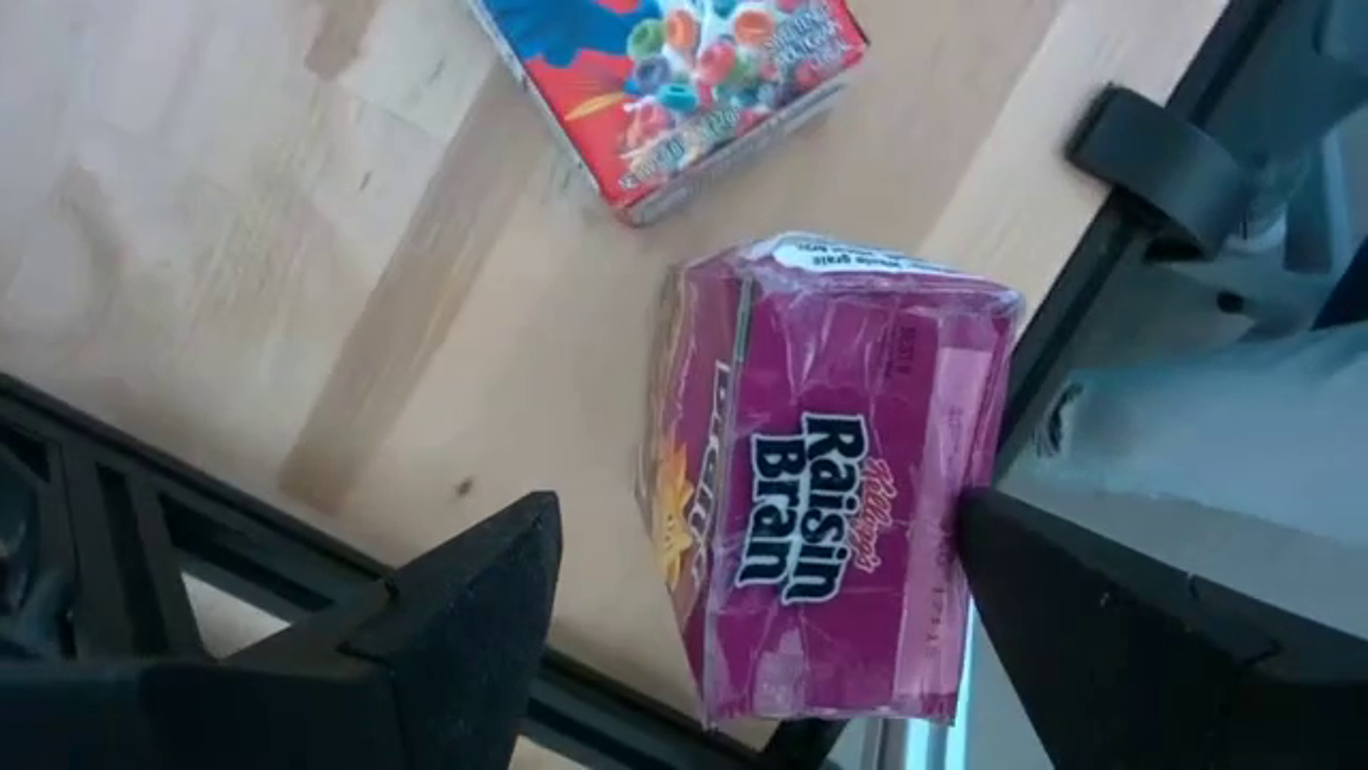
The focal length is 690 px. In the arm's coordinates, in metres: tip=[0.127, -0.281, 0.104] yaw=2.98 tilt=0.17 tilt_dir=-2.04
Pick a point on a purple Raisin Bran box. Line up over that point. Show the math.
Purple Raisin Bran box: at (834, 345)
Where the gripper would land: (753, 513)
Gap right in the image ~ 0.011 m
Gap up in the image ~ 0.027 m
Image right, in the arm's axes = (cos(yaw), sin(yaw)) = (cos(2.98), sin(2.98)) = (-0.987, 0.161)
Image up, in the arm's axes = (-sin(yaw), cos(yaw)) = (-0.161, -0.987)
Move = gap right * image right + gap up * image up = 0.011 * (-0.987, 0.161) + 0.027 * (-0.161, -0.987) = (-0.015, -0.025) m
Target = tip + move = (0.127, -0.281) + (-0.015, -0.025) = (0.112, -0.306) m
Length of the move = sqrt((-0.015)**2 + (-0.025)**2) = 0.029 m
Lined up already (within 0.02 m)? 0.029 >= 0.02, so no
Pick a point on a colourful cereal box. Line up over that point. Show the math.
Colourful cereal box: at (667, 82)
Where the gripper would land: (753, 513)
Gap right in the image ~ -0.011 m
Gap up in the image ~ 0.081 m
Image right, in the arm's axes = (cos(yaw), sin(yaw)) = (cos(2.98), sin(2.98)) = (-0.987, 0.161)
Image up, in the arm's axes = (-sin(yaw), cos(yaw)) = (-0.161, -0.987)
Move = gap right * image right + gap up * image up = -0.011 * (-0.987, 0.161) + 0.081 * (-0.161, -0.987) = (-0.002, -0.082) m
Target = tip + move = (0.127, -0.281) + (-0.002, -0.082) = (0.125, -0.363) m
Length of the move = sqrt((-0.002)**2 + (-0.082)**2) = 0.082 m
Lined up already (within 0.02 m)? 0.082 >= 0.02, so no
